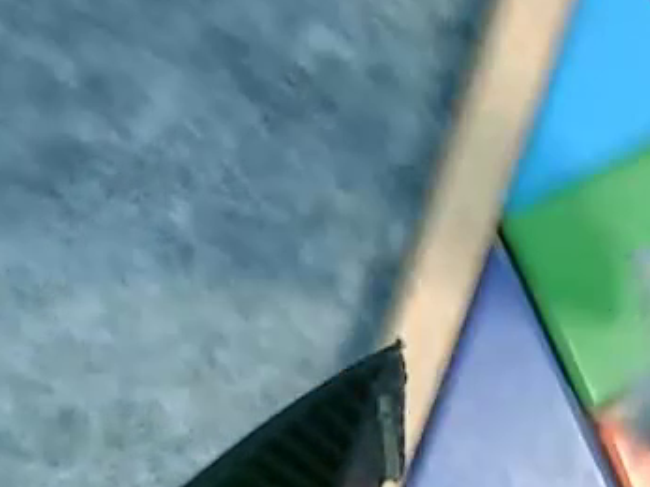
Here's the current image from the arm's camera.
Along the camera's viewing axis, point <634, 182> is 5.2 inches out.
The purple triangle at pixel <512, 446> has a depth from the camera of 5.7 inches.
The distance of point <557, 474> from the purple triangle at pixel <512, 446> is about 0.4 inches.
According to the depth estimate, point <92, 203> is 5.2 inches from the camera.
